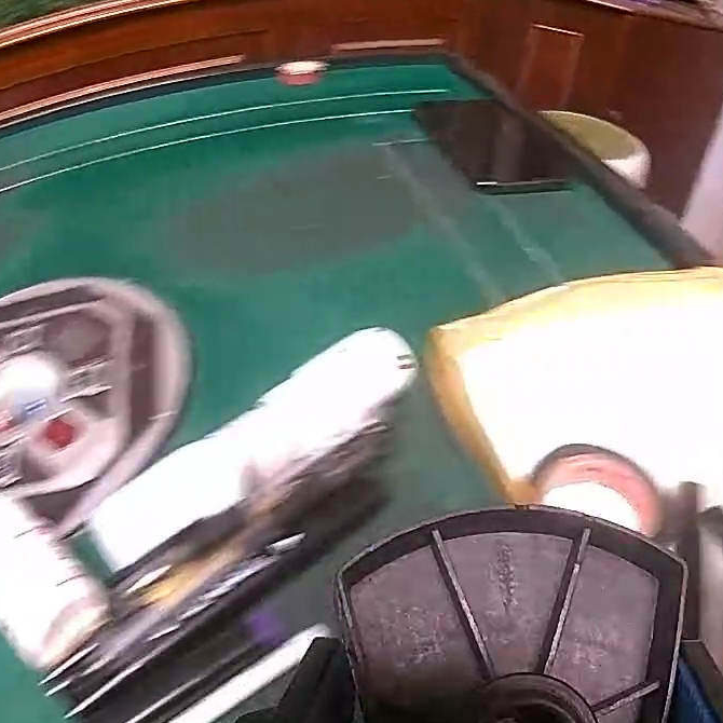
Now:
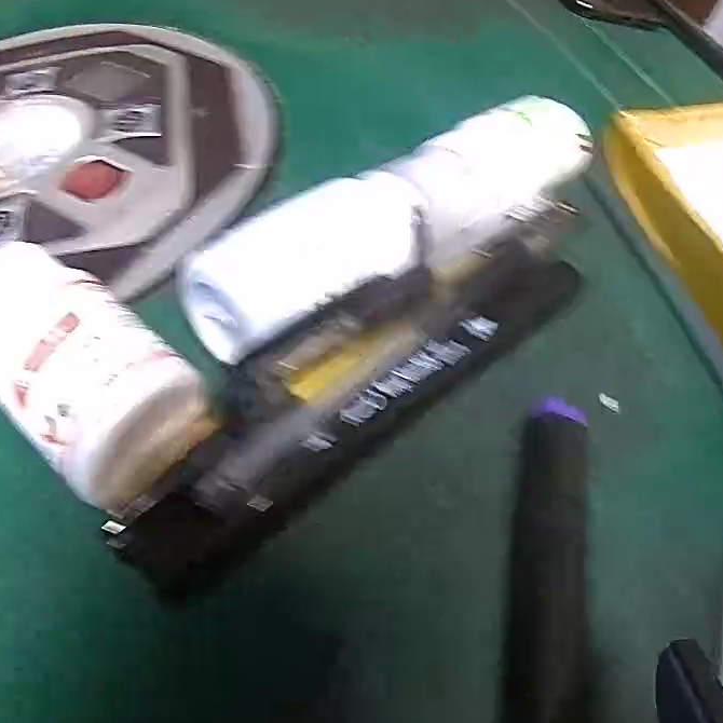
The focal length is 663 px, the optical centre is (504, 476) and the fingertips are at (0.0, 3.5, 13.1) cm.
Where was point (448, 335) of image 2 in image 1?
[261, 550]
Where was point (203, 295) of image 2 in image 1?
[102, 536]
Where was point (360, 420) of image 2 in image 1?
[192, 615]
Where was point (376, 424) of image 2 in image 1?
[205, 618]
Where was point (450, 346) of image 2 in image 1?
[262, 559]
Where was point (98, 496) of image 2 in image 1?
[36, 664]
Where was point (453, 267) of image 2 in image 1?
[268, 499]
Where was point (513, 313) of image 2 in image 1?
[316, 526]
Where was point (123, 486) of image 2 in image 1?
[51, 658]
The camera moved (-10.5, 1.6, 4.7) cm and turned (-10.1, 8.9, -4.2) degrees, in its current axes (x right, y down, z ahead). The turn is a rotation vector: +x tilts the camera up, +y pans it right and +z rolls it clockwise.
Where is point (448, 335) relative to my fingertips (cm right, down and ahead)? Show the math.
In image 1: (261, 550)
Lens distortion: small
Corrected for the turn = (261, 550) rotated by (10.1, -8.9, 4.2) degrees = (136, 410)
Parallax in x = 136 − 448 = -312 px
Pixels from centre = 136 − 504 = -368 px
Depth = (focal length × move right − pixels from centre × move ahead) / parallax = (663 × (-10.5) − (-368) × 4.7) / (-312) = (-6961.5 − (-1729.6)) / (-312) = -5231.9 / (-312) = 16.8 cm
Right of the camera ≈ -1.5 cm
Down from the camera ≈ -3.7 cm
Offset = (right, down, depth) − fingertips = (-1.5, -3.7, 16.8) − (0.0, 3.5, 13.1) = (-1.5, -7.2, 3.7) cm
Between the fingers? no
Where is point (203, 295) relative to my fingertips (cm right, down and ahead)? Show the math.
In image 1: (102, 536)
Lens distortion: too large to triangulate
Estimated depth ≈ 13.3 cm
Right of the camera ≈ -6.7 cm
Down from the camera ≈ -4.1 cm
Offset = (right, down, depth) − fingertips = (-6.7, -4.1, 13.3) − (0.0, 3.5, 13.1) = (-6.7, -7.6, 0.2) cm
Between the fingers? no
